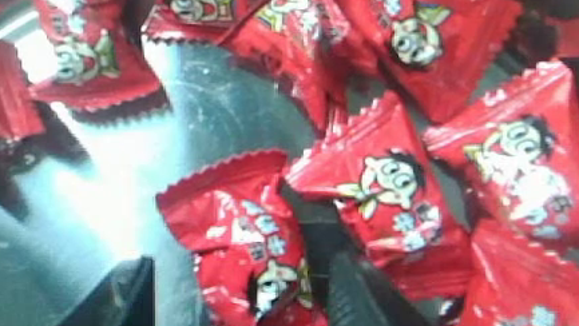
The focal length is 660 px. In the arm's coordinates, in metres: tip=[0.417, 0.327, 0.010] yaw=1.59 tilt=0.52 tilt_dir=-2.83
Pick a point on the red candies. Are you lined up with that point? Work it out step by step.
Red candies: at (248, 265)
Spot straight below the gripper: (250, 296)
Gap right in the picture ≈ -0.001 m
Gap up in the picture ≈ 0.006 m
Picture right, in the arm's axes = (cos(yaw), sin(yaw)) = (cos(1.59), sin(1.59)) = (-0.019, 1.000)
Picture up, in the arm's axes = (-sin(yaw), cos(yaw)) = (-1.000, -0.019)
Move = gap right × picture right + gap up × picture up = -0.001 × (-0.019, 1.000) + 0.006 × (-1.000, -0.019) = (-0.006, -0.001) m
New position = tip + move = (0.417, 0.327) + (-0.006, -0.001) = (0.411, 0.326) m
Length of the move = √((-0.006)² + (-0.001)²) = 0.006 m
Lined up (within 0.02 m)? 0.006 < 0.02, so yes
